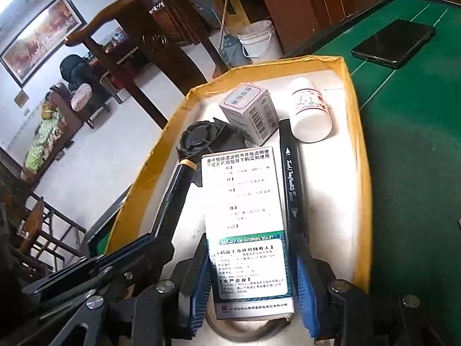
In the real world, how wide is the medicine box? (Unit: inches) Digits only.
1.4
i need the depth for the medicine box
(Unit: inches) Digits only.
3.9
